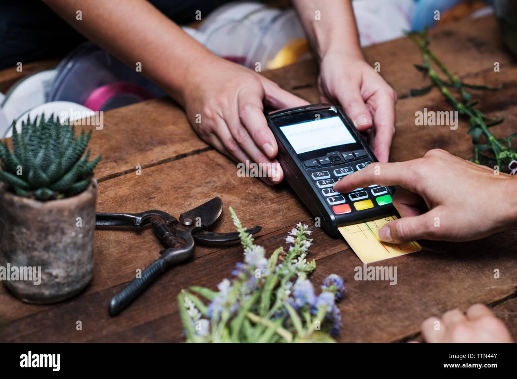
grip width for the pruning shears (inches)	2.1
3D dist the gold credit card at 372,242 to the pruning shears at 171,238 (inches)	7.3
